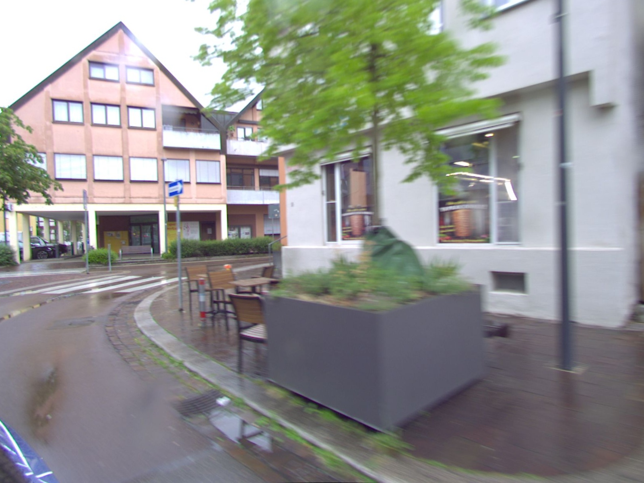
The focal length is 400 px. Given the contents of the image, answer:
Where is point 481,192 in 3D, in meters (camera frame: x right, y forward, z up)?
(2.69, 6.72, 0.79)

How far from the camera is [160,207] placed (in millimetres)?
26538

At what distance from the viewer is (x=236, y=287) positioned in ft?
23.0

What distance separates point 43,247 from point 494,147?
98.3 ft

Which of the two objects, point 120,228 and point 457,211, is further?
point 120,228

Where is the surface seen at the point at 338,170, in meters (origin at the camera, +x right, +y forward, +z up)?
(0.37, 9.02, 1.55)

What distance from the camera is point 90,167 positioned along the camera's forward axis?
2493cm

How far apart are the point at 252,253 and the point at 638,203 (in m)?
24.8

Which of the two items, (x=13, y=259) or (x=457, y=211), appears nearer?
(x=457, y=211)

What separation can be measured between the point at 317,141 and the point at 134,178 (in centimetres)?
2628

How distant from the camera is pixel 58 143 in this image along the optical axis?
79.6 ft

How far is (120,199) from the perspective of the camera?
2552 cm

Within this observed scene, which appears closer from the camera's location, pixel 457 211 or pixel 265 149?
pixel 265 149

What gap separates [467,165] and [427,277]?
6.67 ft

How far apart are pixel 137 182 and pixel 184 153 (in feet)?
11.5

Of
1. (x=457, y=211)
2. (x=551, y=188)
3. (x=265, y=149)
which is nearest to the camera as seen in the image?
(x=265, y=149)

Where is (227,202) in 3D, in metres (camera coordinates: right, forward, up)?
(-6.84, 29.35, 2.74)

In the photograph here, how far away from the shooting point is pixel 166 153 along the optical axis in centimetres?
2662

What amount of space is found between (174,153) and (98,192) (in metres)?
5.16

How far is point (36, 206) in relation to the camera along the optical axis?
78.1 ft

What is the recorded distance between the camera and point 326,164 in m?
9.39

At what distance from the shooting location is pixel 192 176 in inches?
1073

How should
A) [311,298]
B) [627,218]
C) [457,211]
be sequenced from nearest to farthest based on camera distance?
[627,218] → [457,211] → [311,298]
